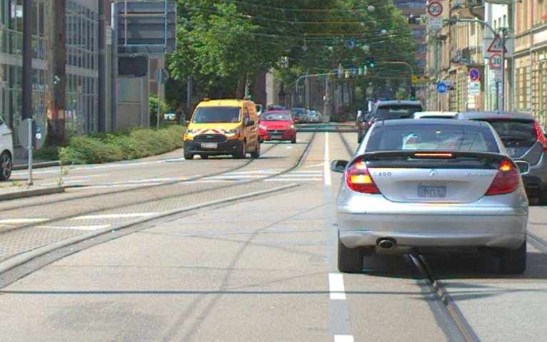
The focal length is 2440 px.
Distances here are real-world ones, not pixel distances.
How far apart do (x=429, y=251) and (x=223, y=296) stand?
2.01 m

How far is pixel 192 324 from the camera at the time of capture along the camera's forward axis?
17.5m

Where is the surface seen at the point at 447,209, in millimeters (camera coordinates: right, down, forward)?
(1493, 330, 20995)

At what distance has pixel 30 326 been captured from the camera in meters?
17.1

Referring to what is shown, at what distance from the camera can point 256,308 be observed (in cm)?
1896

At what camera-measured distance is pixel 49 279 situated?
21.6 m

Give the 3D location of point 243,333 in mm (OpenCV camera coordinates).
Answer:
(-208, 1112, 16909)

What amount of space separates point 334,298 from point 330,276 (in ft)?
8.50

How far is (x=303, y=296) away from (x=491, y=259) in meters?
1.85

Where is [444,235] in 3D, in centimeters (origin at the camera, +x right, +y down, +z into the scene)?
(146, 55, 2092)

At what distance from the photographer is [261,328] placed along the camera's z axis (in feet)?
56.4

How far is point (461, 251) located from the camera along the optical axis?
20960 mm

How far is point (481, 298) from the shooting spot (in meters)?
20.0

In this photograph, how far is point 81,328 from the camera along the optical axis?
17064 mm

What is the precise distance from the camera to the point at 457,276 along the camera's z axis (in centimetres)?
2272
